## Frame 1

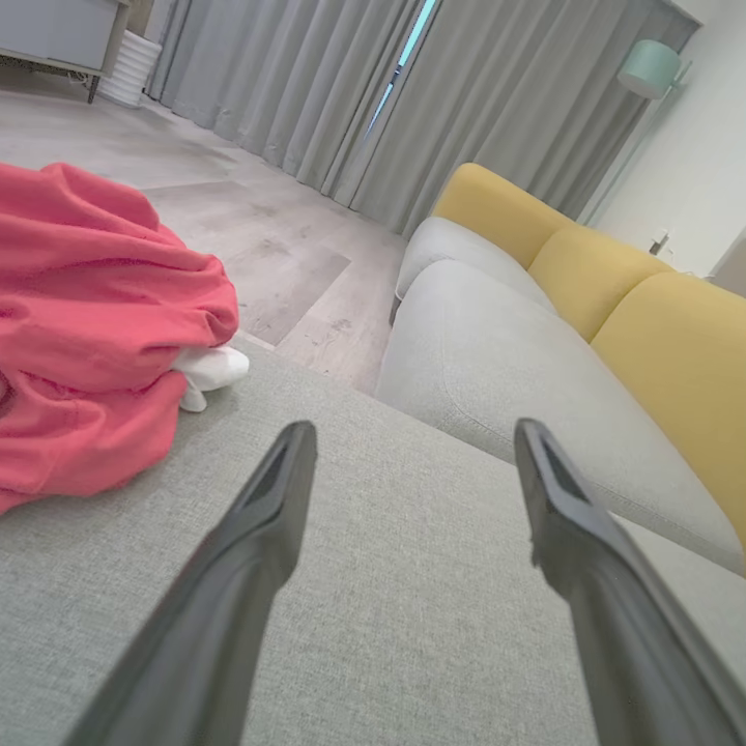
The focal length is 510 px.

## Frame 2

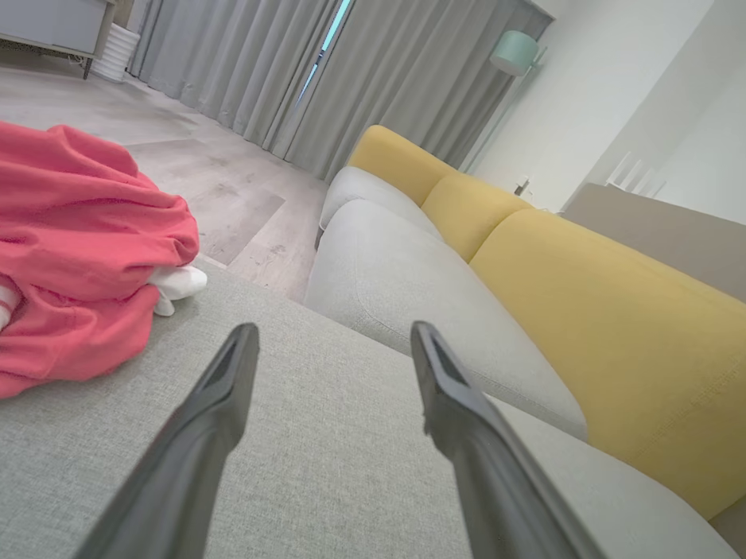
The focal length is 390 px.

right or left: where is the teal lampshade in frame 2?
Right
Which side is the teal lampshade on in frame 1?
Right
